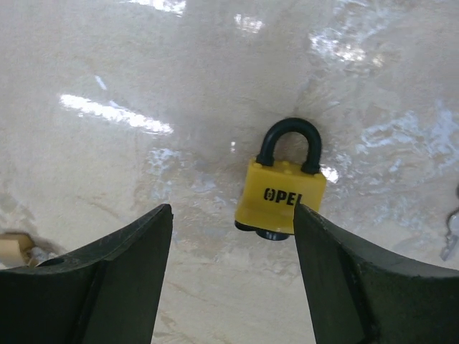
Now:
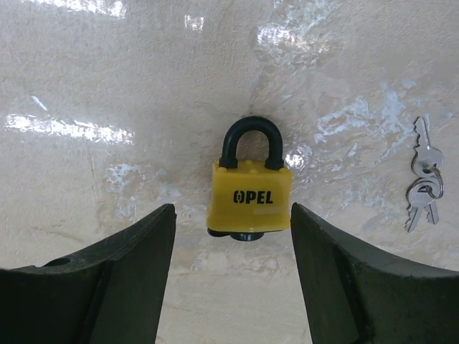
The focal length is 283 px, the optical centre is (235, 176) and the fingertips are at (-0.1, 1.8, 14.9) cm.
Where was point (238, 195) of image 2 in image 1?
[269, 193]
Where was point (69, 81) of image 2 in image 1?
[129, 65]
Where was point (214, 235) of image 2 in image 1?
[240, 228]
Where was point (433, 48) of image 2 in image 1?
out of view
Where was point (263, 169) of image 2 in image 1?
[298, 172]
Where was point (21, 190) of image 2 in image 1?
[72, 160]
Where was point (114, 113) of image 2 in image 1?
[164, 100]
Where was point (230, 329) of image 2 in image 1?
[242, 326]
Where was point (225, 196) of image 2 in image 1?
[256, 192]
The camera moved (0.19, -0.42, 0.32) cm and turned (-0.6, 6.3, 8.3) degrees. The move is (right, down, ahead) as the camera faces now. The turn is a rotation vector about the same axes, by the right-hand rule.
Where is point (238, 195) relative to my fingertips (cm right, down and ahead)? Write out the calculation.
In image 1: (269, 193)
Lens distortion: small
With the camera's turn undone = (269, 193) rotated by (0.6, -6.3, -8.3) degrees = (240, 187)
Disparity in y = 187 - 195 = -8 px, too small to triangulate
Depth by eye: about 15.1 cm
Right of the camera = (x - centre x) * depth / focal length = (238 - 235) * 15.1 / 283 = 0.2 cm
Down from the camera = (y - centre y) * depth / focal length = (195 - 176) * 15.1 / 283 = 1.0 cm
From the fingertips = (right, down, depth) - fingertips = (0.2, 1.0, 15.1) - (-0.1, 1.8, 14.9) = (0.3, -0.8, 0.2) cm
If I closed now, would that point be between the fingertips? maybe
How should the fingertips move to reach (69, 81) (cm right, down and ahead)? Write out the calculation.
In image 1: (129, 65)
Lens distortion: small
With the camera's turn undone = (129, 65) rotated by (0.6, -6.3, -8.3) degrees = (75, 75)
Disparity in x = 75 - 69 = 6 px, too small to triangulate
Depth by eye: about 15.1 cm
Right of the camera = (x - centre x) * depth / focal length = (69 - 235) * 15.1 / 283 = -8.9 cm
Down from the camera = (y - centre y) * depth / focal length = (81 - 176) * 15.1 / 283 = -5.1 cm
From the fingertips = (right, down, depth) - fingertips = (-8.9, -5.1, 15.1) - (-0.1, 1.8, 14.9) = (-8.8, -6.9, 0.2) cm
If I closed now, would that point be between the fingertips? no
